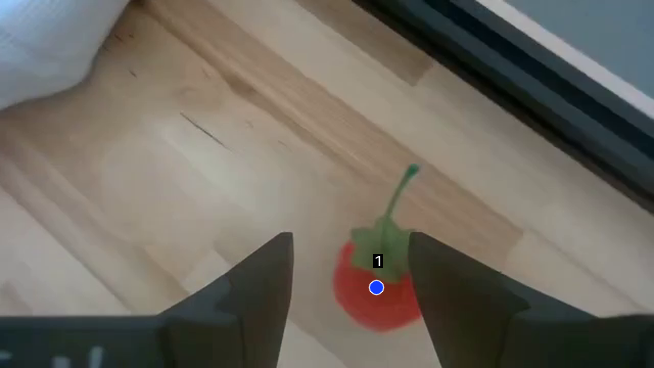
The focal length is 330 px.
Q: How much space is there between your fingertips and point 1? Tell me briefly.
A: Measured at the fingertips, my distance to point 1 is 0.022 meters.
